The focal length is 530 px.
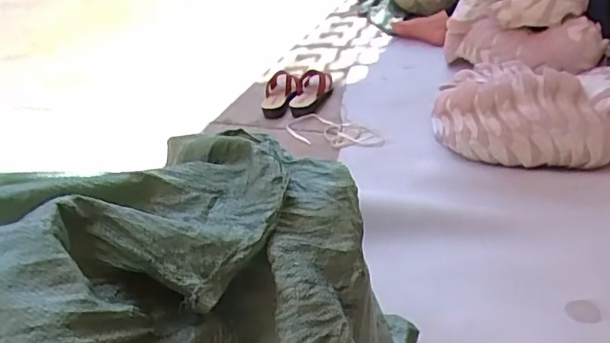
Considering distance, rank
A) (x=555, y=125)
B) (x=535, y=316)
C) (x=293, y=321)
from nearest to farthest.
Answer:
(x=293, y=321), (x=535, y=316), (x=555, y=125)

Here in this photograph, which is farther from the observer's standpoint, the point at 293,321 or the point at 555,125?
the point at 555,125

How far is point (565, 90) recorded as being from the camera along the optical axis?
1084mm

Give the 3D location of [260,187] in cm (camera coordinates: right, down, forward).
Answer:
(-4.9, 1.8, 59.7)

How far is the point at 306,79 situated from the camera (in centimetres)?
167.9

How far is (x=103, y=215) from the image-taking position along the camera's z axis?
0.51m

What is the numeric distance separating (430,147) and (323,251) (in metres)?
0.78

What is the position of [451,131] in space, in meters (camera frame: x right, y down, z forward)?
(0.343, -0.093, 1.246)

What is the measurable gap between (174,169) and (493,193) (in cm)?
75.3

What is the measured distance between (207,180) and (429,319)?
45.0cm

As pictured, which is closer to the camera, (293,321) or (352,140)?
(293,321)

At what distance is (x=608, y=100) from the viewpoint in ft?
3.71

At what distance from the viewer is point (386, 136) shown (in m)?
1.37

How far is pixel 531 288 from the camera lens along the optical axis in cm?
88.0

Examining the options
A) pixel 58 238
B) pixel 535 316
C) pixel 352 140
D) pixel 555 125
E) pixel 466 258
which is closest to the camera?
pixel 58 238

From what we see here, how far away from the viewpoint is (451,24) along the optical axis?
64.51 inches

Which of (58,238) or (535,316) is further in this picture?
(535,316)

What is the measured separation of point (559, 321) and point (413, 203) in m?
0.36

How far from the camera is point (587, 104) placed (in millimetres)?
1155

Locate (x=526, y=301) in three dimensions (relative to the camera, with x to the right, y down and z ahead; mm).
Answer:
(357, 210, 860)

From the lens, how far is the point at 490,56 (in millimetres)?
1481

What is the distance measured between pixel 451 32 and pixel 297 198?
1.24m

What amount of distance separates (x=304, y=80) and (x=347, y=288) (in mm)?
1183
